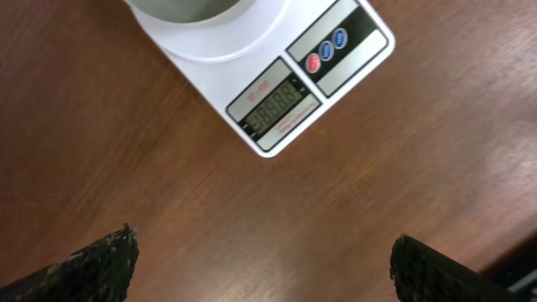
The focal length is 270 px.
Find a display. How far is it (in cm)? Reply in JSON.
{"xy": [280, 101], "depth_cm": 24.1}
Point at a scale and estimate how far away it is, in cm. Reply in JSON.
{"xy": [274, 63], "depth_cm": 23.3}
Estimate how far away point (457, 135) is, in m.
0.242
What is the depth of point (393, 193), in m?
0.258
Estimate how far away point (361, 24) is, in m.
0.222
